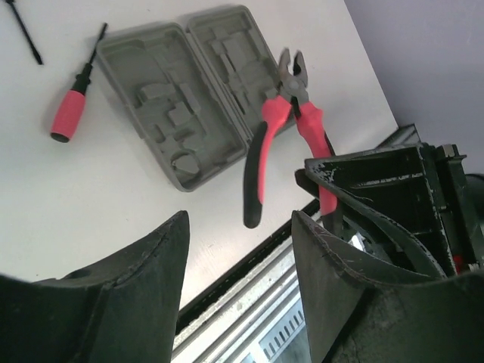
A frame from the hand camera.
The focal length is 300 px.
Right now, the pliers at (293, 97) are 13.3 centimetres from the gripper tips.
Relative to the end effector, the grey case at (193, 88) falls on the left.
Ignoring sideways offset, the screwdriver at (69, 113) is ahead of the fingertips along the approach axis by 17.2 centimetres.
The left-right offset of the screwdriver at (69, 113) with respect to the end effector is 18.0 centimetres to the left.
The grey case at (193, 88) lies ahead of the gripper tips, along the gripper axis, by 27.7 centimetres.
